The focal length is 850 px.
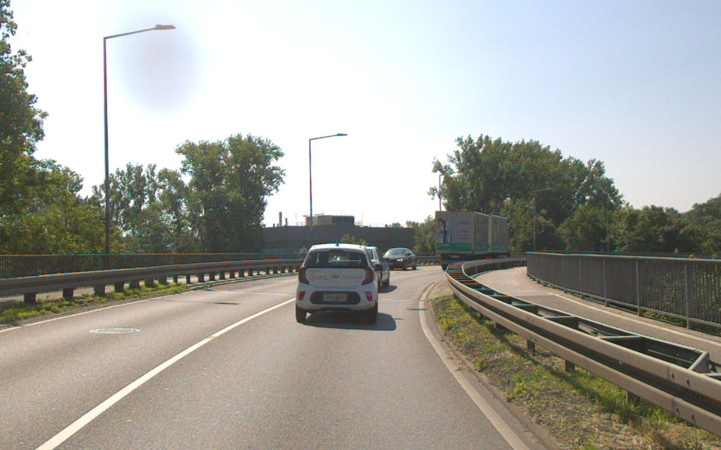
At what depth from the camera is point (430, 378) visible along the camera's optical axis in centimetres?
940

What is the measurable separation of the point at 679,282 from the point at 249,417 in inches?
339

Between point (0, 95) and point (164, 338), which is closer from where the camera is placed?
point (164, 338)

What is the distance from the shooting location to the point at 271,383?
894cm

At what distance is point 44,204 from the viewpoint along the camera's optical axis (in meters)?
30.0

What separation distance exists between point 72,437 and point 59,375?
299cm

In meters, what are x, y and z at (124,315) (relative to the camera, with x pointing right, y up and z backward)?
(-4.71, -1.71, -16.62)

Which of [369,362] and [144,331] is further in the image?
[144,331]

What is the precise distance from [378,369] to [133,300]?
465 inches

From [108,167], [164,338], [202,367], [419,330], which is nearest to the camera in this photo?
[202,367]

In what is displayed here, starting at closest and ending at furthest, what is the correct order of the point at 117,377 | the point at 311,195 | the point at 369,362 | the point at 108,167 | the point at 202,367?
the point at 117,377, the point at 202,367, the point at 369,362, the point at 108,167, the point at 311,195

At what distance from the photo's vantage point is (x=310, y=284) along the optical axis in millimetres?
15875

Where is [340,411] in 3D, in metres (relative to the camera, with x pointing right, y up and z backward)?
(-0.18, -1.58, -7.52)

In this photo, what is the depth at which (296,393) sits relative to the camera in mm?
8249

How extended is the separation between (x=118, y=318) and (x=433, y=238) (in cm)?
3988

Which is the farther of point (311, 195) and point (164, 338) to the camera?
point (311, 195)

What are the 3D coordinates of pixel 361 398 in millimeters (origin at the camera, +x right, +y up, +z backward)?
(2, -1581, -8077)

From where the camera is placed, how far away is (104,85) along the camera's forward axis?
1173 inches

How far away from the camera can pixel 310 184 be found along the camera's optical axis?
57.7 meters

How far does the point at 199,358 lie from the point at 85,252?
21.7 m

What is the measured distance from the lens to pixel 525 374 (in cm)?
862

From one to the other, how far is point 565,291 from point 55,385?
15.5 meters

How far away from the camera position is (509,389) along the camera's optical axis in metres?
8.47
